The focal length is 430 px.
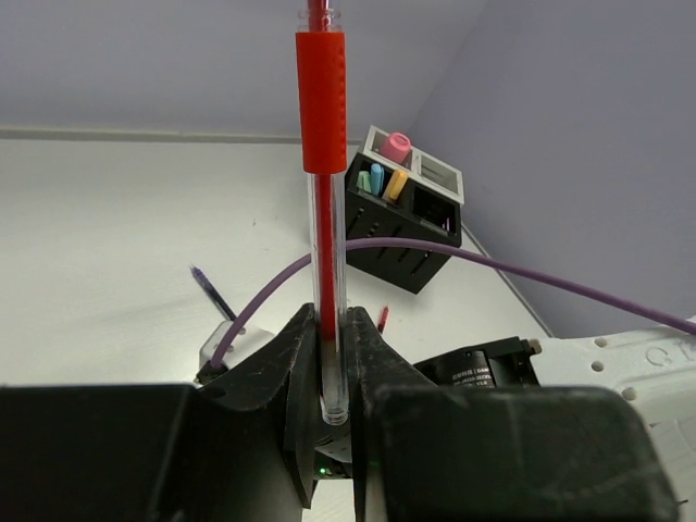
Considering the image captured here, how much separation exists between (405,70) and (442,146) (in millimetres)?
194

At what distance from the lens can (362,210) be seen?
60.4 centimetres

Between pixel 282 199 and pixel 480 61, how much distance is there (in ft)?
1.720

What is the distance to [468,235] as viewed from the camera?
0.912 m

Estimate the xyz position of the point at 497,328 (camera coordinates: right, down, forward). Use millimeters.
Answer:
(255, 108, 739)

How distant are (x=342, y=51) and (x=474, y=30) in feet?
3.096

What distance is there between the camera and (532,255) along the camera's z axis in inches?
33.82

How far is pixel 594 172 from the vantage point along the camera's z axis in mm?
742

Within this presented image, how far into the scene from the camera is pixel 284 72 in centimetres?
74.2

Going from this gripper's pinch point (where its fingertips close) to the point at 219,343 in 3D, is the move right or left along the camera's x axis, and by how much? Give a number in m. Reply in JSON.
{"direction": "left", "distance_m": 0.089}

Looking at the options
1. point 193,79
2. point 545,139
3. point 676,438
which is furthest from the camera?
point 545,139

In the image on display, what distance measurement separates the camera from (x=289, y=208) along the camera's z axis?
27.54 inches

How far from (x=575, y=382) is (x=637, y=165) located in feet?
1.959

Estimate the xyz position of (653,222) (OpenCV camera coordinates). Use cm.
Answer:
(49.1, -7.3, 68.5)

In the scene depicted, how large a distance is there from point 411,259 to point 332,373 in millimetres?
535

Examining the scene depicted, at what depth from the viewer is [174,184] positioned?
622mm

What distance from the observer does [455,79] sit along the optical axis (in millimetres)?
931

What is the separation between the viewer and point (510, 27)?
814mm

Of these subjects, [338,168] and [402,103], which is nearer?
[338,168]

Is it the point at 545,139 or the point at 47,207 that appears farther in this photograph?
the point at 545,139

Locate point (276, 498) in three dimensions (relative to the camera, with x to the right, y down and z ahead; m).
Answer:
(-0.013, 0.041, 0.075)

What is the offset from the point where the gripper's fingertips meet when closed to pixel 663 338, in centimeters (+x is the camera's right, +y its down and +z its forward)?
(19.7, 2.8, 10.8)

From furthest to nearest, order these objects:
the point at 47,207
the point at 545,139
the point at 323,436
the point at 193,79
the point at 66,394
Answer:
1. the point at 545,139
2. the point at 193,79
3. the point at 47,207
4. the point at 323,436
5. the point at 66,394

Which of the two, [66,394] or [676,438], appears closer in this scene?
[66,394]

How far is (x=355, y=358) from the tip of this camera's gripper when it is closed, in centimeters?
5.5

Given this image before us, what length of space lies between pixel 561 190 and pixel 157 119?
0.724m

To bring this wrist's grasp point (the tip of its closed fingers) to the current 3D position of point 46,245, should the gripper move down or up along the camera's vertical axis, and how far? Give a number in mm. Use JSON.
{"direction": "up", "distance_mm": 41}
